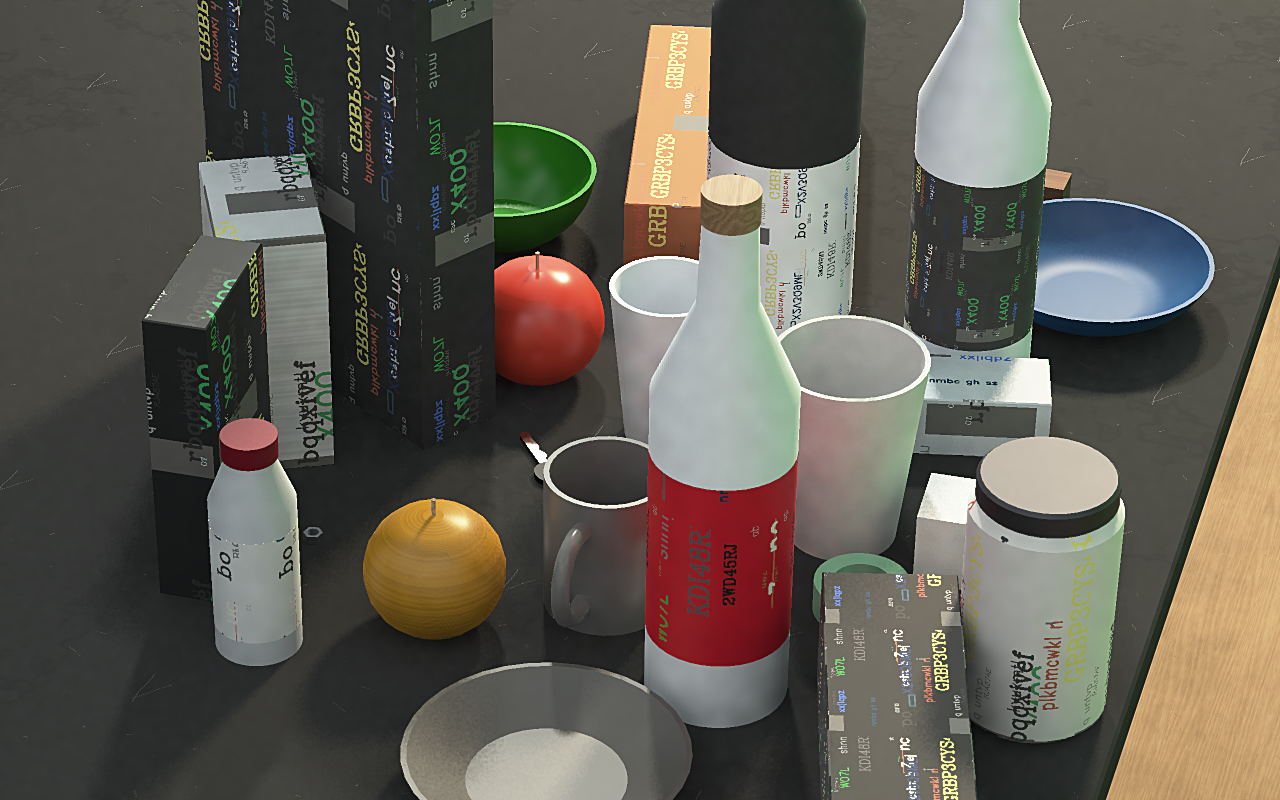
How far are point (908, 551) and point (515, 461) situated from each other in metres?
0.237

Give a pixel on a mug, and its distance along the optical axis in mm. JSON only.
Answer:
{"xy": [596, 535], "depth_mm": 1977}

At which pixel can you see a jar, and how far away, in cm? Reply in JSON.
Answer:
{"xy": [1040, 587], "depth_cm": 187.8}

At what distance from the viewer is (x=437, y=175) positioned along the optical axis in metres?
2.069

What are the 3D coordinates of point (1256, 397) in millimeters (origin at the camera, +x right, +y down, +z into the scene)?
(602, -2, 3650)

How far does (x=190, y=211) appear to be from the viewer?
2383 mm

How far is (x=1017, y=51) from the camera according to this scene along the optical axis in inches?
82.70

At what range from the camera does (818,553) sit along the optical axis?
207.4 centimetres

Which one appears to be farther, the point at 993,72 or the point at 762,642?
the point at 993,72

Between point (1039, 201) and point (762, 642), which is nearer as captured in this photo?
point (762, 642)

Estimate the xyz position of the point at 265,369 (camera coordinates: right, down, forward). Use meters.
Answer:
(-0.205, -0.017, 2.047)

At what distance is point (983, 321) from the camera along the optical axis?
2.172 m

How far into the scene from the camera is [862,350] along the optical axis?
2078 millimetres

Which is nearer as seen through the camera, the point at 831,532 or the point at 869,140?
the point at 831,532

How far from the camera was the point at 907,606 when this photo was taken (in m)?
1.924

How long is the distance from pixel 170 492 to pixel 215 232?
156 mm

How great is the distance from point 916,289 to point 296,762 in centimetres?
49.7

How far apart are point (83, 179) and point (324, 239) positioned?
402mm

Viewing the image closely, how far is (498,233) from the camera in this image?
230.3 cm
